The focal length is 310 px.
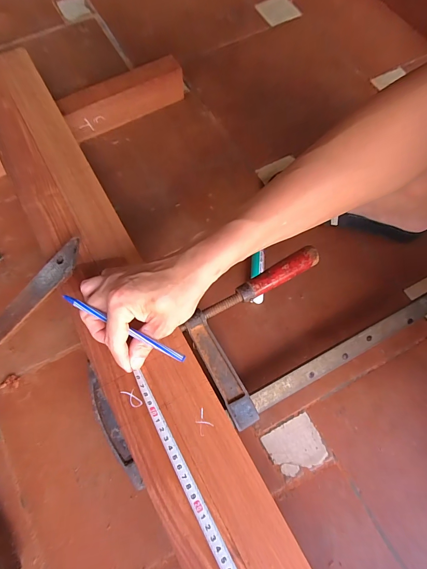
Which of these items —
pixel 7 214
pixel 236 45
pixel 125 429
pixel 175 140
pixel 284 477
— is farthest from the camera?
pixel 236 45

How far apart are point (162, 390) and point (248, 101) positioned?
1.984ft

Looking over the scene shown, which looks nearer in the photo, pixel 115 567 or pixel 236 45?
pixel 115 567

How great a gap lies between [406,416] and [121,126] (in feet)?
2.188

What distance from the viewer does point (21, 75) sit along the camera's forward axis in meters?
0.521

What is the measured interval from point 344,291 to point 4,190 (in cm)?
58.2

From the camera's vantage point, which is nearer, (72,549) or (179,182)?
(72,549)

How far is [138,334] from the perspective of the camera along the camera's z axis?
305mm

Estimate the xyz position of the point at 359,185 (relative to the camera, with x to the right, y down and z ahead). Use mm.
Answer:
(126, -78, 306)

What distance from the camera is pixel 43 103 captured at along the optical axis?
1.651 ft

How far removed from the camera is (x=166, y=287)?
0.288m

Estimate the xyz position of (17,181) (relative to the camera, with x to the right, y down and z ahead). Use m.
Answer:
(-0.263, -0.125, 0.437)

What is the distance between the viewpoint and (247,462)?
11.20 inches

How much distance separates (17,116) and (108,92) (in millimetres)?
160

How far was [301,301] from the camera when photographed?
0.483 metres

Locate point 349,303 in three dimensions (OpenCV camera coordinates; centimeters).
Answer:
(20.2, 4.1, 48.8)

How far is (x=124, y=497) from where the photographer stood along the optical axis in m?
0.338

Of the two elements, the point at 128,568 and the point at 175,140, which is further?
the point at 175,140

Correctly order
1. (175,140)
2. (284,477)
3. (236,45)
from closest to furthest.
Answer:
(284,477)
(175,140)
(236,45)

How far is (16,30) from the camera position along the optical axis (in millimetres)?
754

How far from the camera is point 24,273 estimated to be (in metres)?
0.490

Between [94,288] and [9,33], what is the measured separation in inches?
28.61

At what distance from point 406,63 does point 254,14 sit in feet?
1.082
